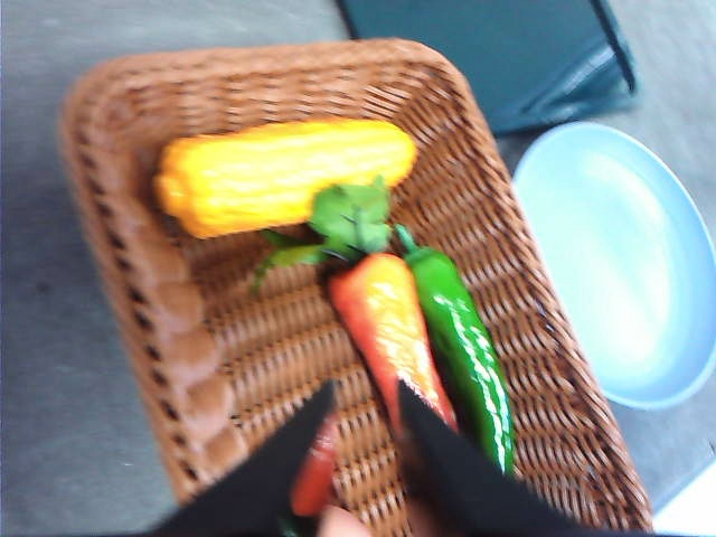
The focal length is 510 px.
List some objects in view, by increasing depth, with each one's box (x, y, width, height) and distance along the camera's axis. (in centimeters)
1. yellow corn cob: [156, 119, 260, 119]; 21.8 cm
2. brown wicker basket: [62, 39, 589, 496]; 23.3 cm
3. green chili pepper: [395, 225, 119, 248]; 25.8 cm
4. light blue plate: [515, 122, 201, 287]; 39.4 cm

